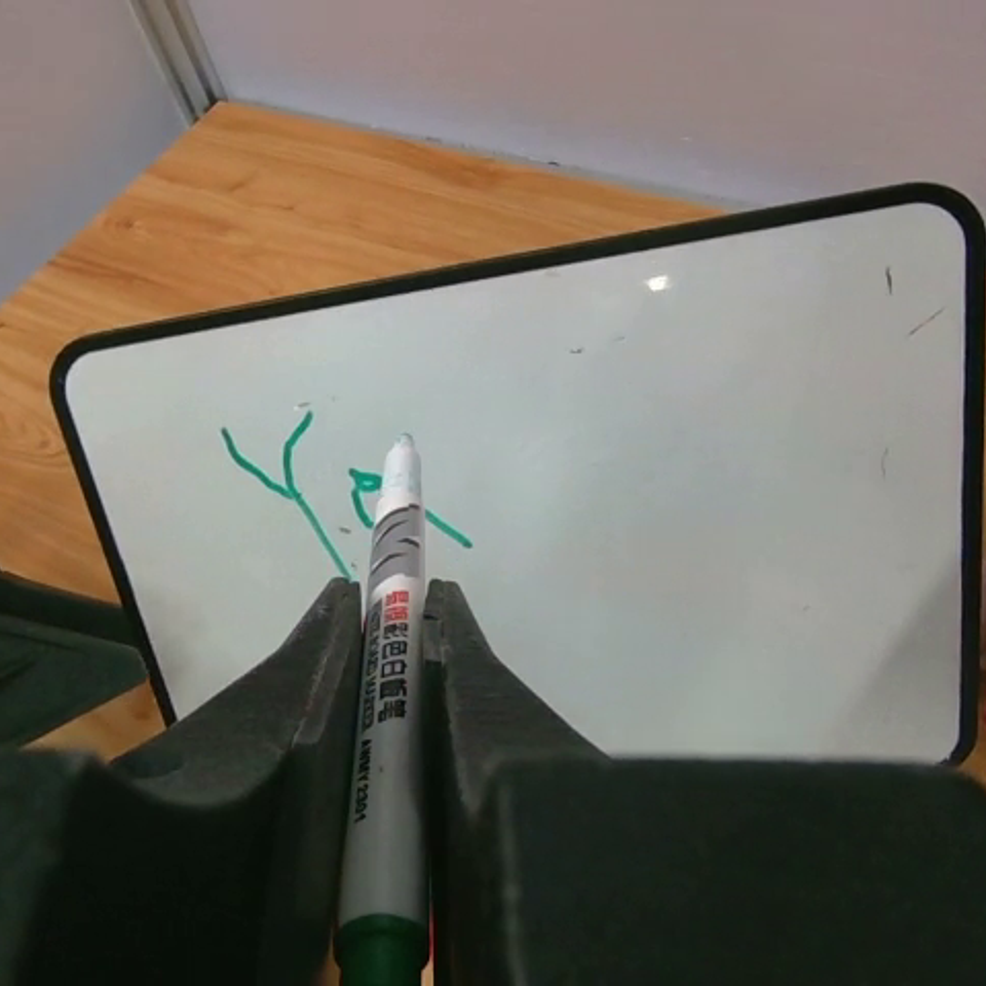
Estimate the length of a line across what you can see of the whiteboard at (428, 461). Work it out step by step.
Actual span ≈ 30.1 cm
Opposite edges: (75, 454), (978, 474)
Span in the image = √((978 - 75)² + (474 - 454)²) = 903 px
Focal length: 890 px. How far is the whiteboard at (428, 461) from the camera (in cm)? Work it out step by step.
Distance = focal length × actual span / span in the image = 890 × 30.1 / 903 = 29.7 cm
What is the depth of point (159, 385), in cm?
29.8
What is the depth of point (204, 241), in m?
0.64
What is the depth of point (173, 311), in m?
0.60
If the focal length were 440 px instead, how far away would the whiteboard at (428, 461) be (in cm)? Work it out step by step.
Distance = focal length × actual span / span in the image = 440 × 30.1 / 903 = 14.7 cm
